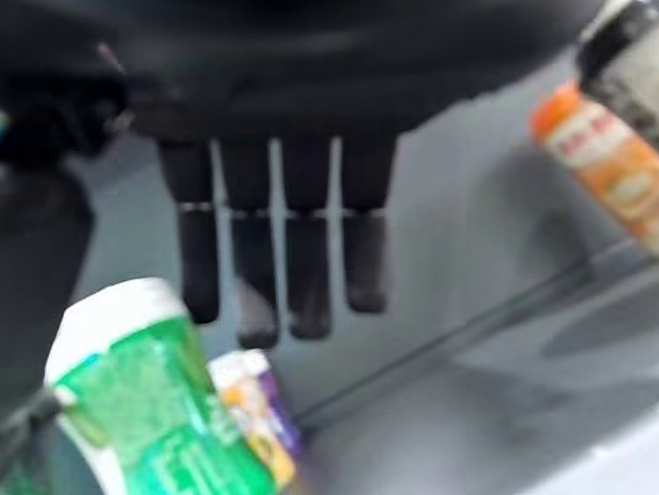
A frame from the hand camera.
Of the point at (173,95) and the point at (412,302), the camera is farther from the point at (412,302).
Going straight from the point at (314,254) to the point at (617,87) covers 0.196 metres.
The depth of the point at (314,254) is 0.119 metres.
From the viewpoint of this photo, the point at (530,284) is 0.378 metres away.
